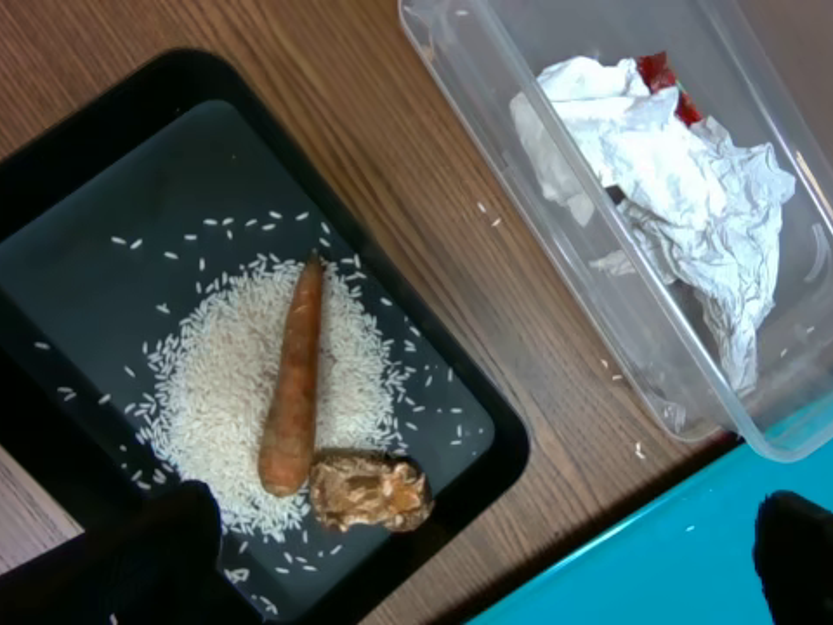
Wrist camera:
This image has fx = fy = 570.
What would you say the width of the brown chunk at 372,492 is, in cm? Maybe 3.8 cm.
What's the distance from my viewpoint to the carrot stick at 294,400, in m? 0.284 m or so.
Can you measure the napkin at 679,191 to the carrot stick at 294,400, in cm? My estimate is 22.8 cm.
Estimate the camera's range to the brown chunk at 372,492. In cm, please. Around 29.8 cm.
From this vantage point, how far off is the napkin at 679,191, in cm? Depth: 30.1 cm.
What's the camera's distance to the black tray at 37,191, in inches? It's roughly 10.7 in from the lens.
